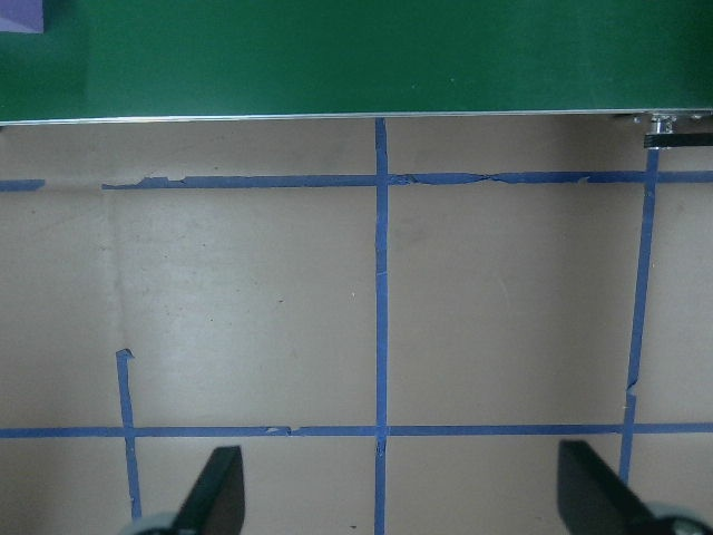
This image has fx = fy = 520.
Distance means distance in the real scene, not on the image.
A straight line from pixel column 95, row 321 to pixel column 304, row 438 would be 23 cm long.
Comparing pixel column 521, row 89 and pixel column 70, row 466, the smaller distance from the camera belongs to pixel column 521, row 89.
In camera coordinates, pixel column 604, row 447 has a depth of 50 cm.
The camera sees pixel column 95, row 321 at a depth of 48 cm.
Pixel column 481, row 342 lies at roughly 49 cm from the camera.
